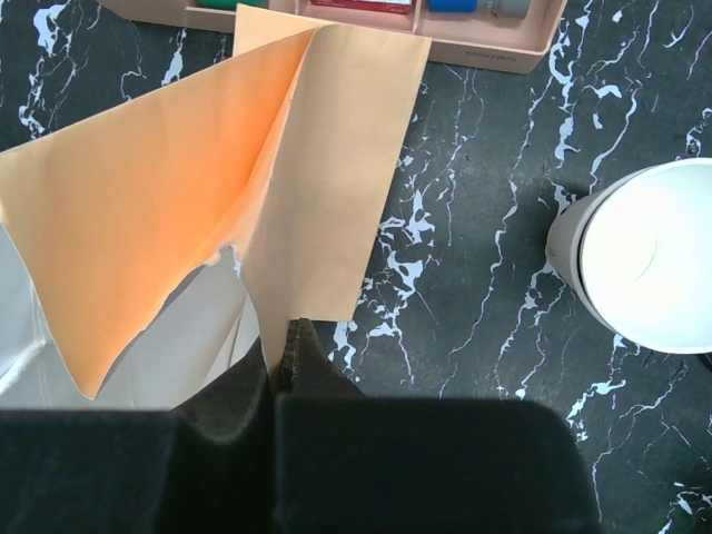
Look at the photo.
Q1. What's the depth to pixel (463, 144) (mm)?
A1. It's roughly 359 mm from the lens.

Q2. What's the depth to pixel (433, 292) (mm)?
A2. It's roughly 373 mm from the lens.

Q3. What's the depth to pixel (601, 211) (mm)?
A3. It's roughly 232 mm from the lens.

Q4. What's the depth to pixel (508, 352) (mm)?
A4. It's roughly 371 mm from the lens.

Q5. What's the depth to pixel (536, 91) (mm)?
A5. It's roughly 349 mm from the lens.

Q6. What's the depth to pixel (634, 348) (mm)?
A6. It's roughly 360 mm from the lens.

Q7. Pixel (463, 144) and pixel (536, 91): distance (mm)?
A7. About 59 mm apart.

